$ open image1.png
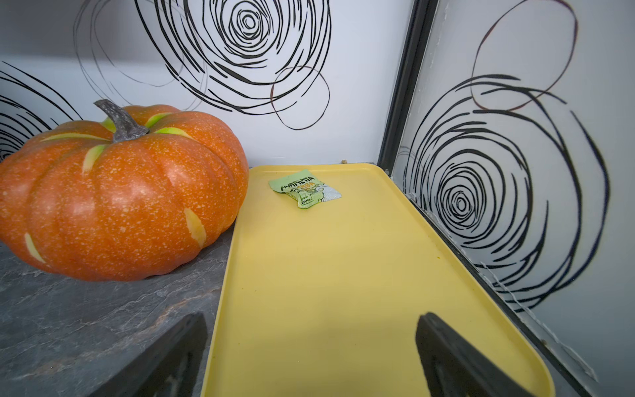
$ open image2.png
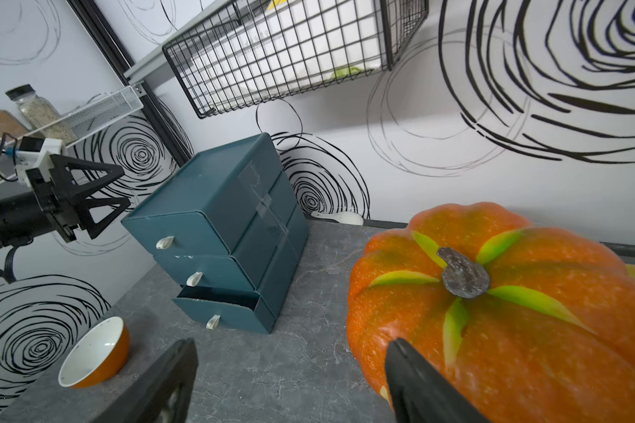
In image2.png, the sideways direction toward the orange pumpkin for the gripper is right.
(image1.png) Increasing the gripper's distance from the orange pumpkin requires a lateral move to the right.
